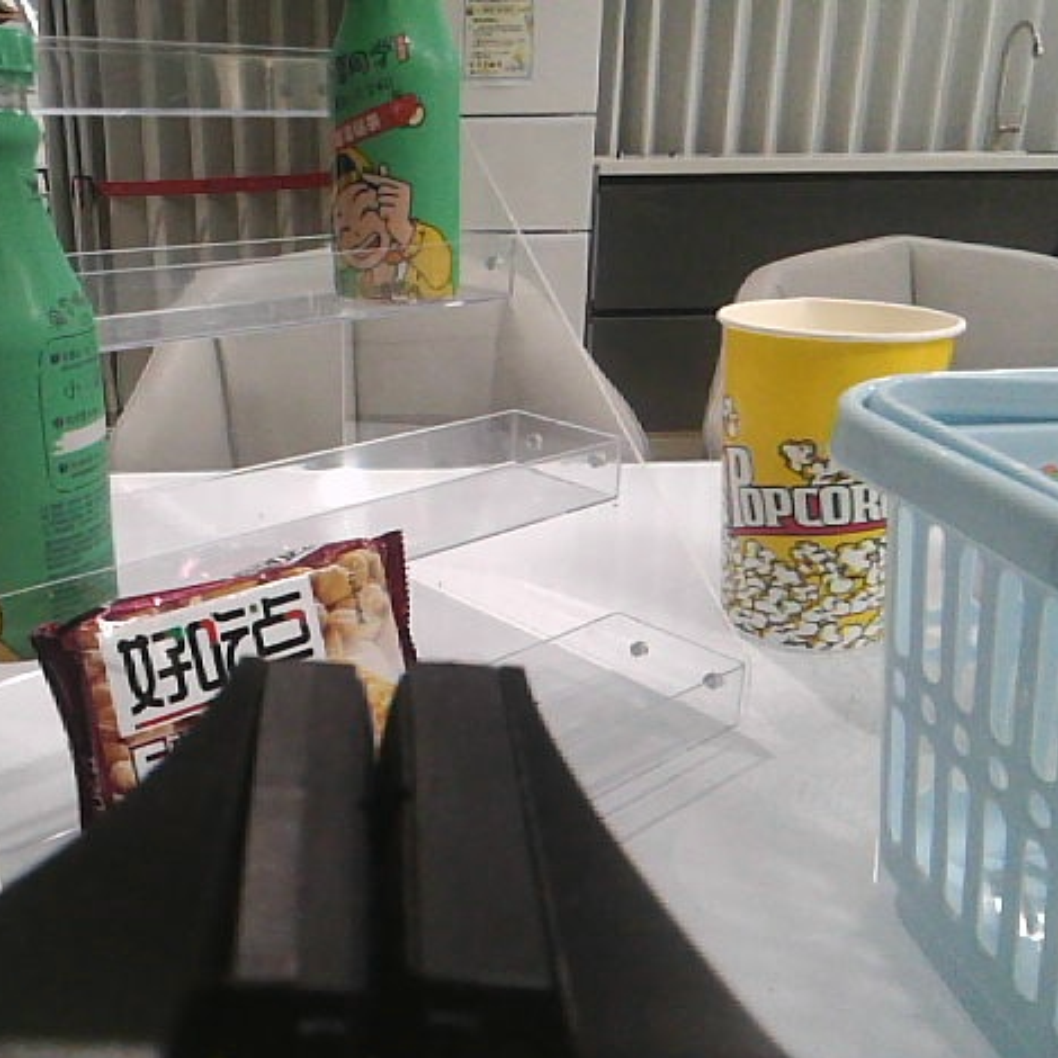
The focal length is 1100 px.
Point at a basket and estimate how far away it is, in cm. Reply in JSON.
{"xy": [982, 460], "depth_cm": 29.9}
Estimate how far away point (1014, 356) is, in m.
1.088
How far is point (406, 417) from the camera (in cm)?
108.6
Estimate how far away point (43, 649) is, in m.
0.345
